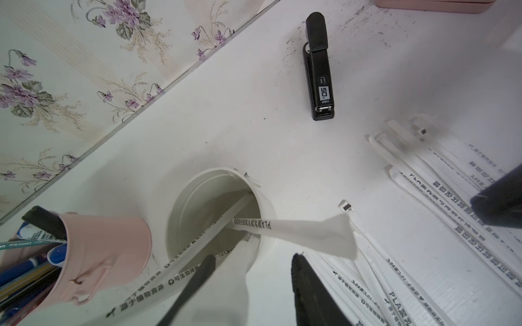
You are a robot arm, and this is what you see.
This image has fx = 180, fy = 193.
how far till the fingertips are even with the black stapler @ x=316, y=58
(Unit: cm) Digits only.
24.5
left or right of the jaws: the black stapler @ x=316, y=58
right
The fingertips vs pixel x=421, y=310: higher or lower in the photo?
higher
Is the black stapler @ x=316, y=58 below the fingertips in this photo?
no
